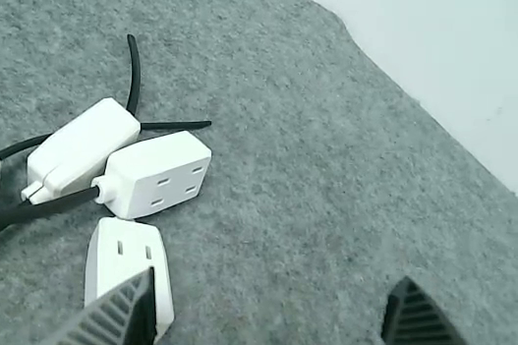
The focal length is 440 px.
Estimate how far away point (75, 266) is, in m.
0.182
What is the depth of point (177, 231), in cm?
21.4
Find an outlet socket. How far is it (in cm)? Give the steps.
Pixel: (156, 173)
Edges: (141, 142), (165, 208)
Size in the image = √((165 - 141)² + (208 - 142)²) = 70 px
Actual size ≈ 3.2 cm
Distance from the camera = focal length · actual size / size in the image = 440 · 3.2 / 70 = 20.1 cm
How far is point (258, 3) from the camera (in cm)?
35.6
